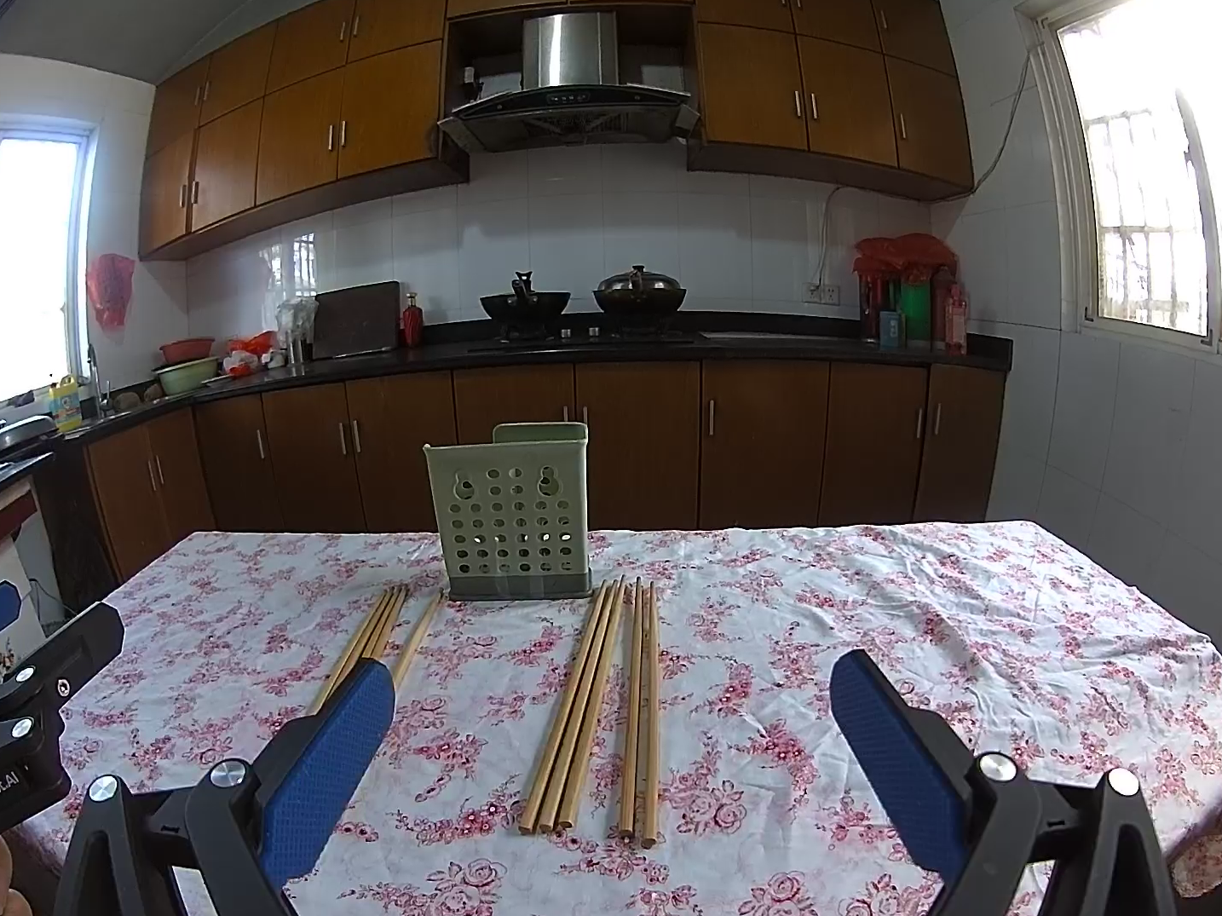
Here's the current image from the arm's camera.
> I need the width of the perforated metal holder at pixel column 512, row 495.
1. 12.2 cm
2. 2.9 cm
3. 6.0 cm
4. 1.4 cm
1
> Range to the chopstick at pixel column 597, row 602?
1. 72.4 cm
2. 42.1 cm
2
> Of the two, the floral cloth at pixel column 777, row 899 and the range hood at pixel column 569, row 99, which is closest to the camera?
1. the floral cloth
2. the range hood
1
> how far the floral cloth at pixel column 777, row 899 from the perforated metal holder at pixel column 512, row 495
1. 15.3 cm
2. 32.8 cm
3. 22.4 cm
2
